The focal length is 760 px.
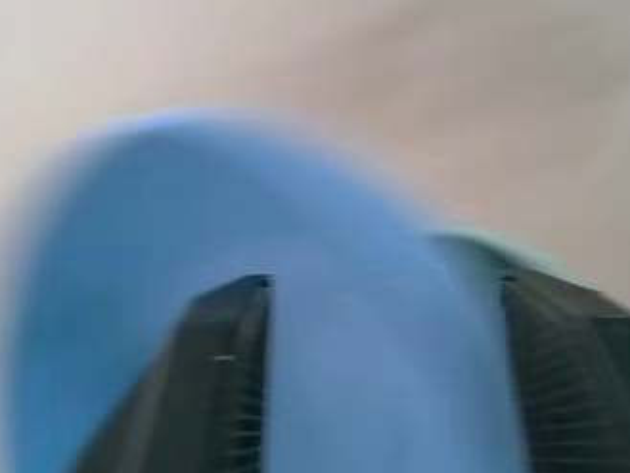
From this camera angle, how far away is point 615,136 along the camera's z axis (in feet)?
0.81

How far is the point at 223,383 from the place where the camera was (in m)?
0.07

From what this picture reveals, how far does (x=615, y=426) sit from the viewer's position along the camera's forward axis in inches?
2.67

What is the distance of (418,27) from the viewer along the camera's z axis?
1.011 ft

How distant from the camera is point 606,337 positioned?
0.07 meters

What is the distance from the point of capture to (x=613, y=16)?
0.894 feet

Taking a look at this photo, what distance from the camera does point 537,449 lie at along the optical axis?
0.275ft

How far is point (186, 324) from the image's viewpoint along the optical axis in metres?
0.08

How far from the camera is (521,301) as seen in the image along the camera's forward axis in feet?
0.29
